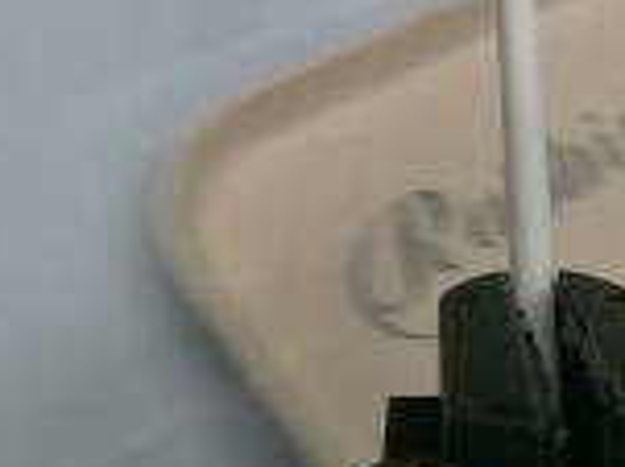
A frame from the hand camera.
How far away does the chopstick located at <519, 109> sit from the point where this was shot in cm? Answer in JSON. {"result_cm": 10.9}
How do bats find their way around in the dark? Many bats make high-pitched calls and listen for the echoes that bounce back.
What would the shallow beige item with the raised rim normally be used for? It looks like a tray, which is normally used for holding or carrying things.
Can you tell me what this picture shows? A black gripper holds a thin white stick above a blurry beige tray with dark decorative lettering, which rests on a pale bluish-grey surface.
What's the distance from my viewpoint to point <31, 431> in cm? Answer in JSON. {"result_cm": 18.1}
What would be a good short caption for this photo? Gripper holding a white stick over a tray
